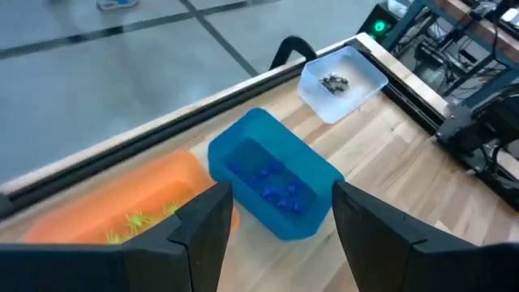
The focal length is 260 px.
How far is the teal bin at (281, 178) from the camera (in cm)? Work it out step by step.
Actual size ≈ 13.6 cm
Opposite edges: (245, 207), (302, 141)
Size in the image = √((302 - 245)² + (207 - 141)²) = 87 px
Distance = focal length · actual size / size in the image = 260 · 13.6 / 87 = 40.6 cm
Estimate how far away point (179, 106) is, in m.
1.512
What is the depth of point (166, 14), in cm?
193.0
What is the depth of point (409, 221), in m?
0.071
